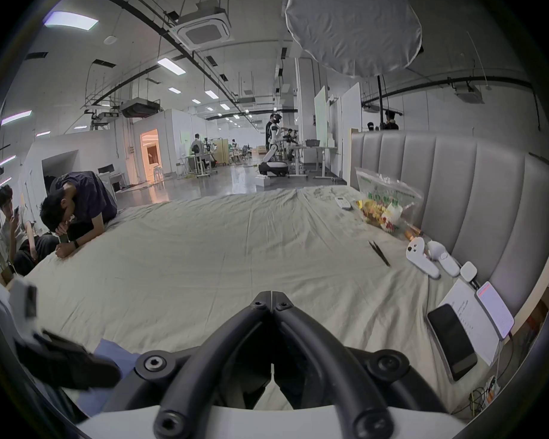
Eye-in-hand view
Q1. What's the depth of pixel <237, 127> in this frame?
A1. around 642 centimetres

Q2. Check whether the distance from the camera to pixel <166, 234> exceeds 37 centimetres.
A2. yes

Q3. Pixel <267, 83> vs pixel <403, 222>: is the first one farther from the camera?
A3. yes

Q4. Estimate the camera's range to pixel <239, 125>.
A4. around 640 centimetres

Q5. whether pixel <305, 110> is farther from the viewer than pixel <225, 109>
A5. no

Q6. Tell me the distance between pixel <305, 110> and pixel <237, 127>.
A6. around 297 centimetres

